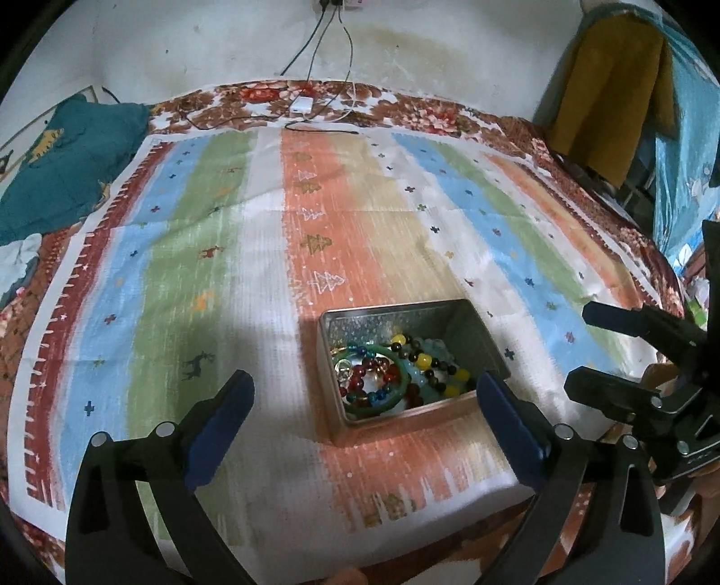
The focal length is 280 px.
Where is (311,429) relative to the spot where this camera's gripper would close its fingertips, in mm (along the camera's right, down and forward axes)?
(-44, 75, 76)

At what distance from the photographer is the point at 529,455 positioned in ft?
0.20

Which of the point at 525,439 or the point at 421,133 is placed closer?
the point at 525,439

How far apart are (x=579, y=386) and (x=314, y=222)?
36.6 cm

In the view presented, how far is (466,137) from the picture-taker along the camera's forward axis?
85.3 centimetres

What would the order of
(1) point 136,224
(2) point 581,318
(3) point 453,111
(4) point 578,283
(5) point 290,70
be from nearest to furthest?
(1) point 136,224, (2) point 581,318, (4) point 578,283, (5) point 290,70, (3) point 453,111

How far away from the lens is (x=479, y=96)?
949 millimetres

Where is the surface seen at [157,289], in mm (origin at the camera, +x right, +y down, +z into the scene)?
(-244, -9, 260)

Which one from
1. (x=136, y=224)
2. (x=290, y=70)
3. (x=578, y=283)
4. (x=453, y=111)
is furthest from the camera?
(x=453, y=111)

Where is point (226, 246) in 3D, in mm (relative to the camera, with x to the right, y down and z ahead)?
(-179, -66, 322)

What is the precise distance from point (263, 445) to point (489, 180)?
2.442 ft

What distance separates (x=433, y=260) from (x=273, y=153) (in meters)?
0.40

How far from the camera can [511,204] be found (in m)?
0.56

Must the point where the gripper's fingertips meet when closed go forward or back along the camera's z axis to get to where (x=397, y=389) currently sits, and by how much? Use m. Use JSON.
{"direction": "forward", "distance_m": 0.102}

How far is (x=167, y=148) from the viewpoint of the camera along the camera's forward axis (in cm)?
49.1

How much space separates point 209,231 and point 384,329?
0.898ft

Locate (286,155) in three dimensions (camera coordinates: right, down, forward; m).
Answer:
(-0.161, -0.292, 0.504)

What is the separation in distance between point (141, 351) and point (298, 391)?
171 millimetres

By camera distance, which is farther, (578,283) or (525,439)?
(578,283)

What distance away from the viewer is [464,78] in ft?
2.85

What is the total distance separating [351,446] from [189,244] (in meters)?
0.31

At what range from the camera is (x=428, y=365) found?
251 mm

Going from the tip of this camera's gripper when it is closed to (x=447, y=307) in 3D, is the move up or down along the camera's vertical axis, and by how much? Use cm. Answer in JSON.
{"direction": "up", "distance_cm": 2.6}

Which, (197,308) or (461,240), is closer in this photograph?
(197,308)

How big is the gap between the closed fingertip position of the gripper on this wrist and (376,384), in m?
0.12

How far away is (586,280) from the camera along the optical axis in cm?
44.7

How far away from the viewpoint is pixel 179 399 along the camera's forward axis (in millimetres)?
188
